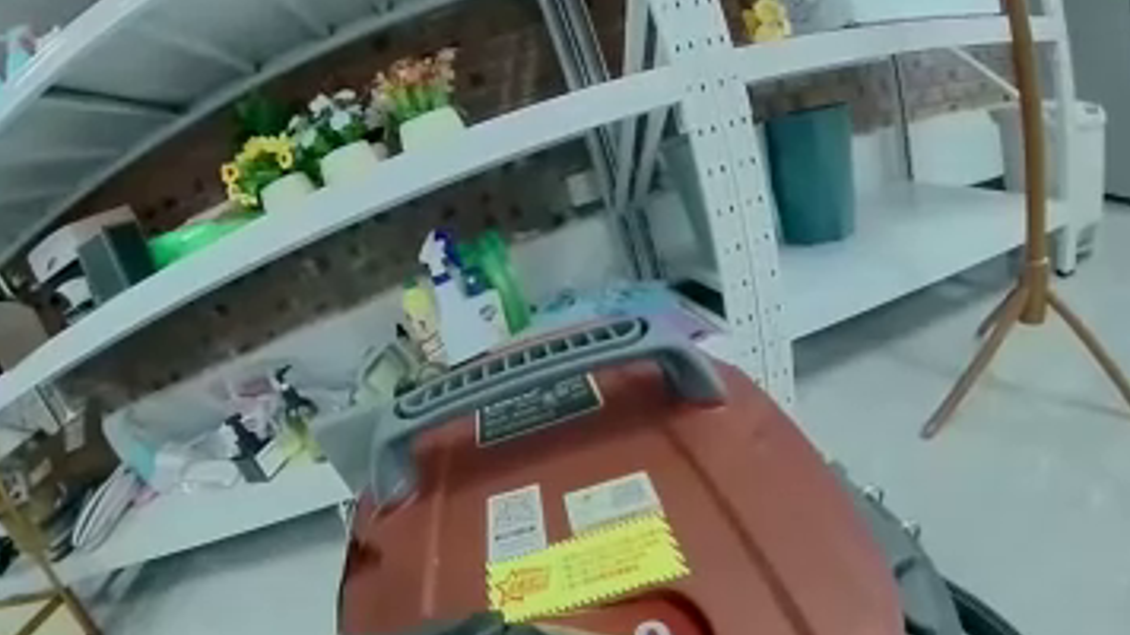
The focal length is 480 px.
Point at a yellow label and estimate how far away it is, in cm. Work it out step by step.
Position in the image: (626, 557)
Endpoints: (490, 603), (673, 542)
Apparent size = sqrt((673 - 490)^2 + (603 - 542)^2) = 193 px
True size: about 6.1 cm
Distance = focal length * true size / apparent size = 480 * 6.1 / 193 = 15.2 cm
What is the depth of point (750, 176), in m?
0.64
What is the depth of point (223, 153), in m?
1.11
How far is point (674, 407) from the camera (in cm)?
19.3
